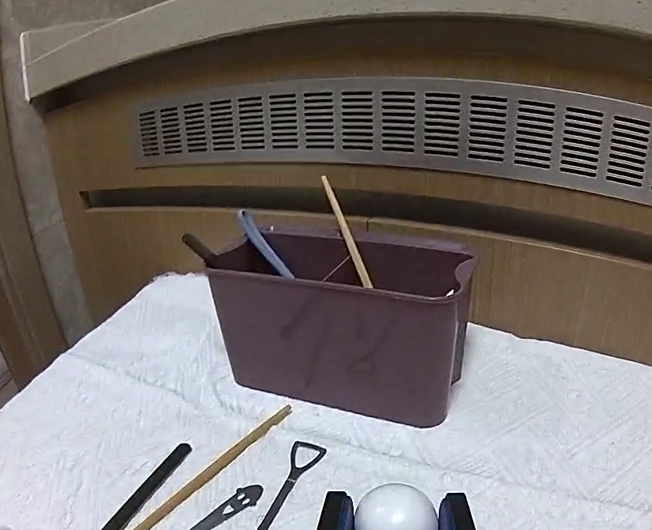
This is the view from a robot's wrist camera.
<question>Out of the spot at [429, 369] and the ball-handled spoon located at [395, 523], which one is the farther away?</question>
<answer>the spot at [429, 369]</answer>
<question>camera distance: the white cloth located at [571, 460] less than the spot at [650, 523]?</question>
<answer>no</answer>
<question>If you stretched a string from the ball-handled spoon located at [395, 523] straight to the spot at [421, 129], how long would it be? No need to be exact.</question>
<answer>344 millimeters</answer>
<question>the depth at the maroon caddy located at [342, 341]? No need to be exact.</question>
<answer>320 millimeters</answer>
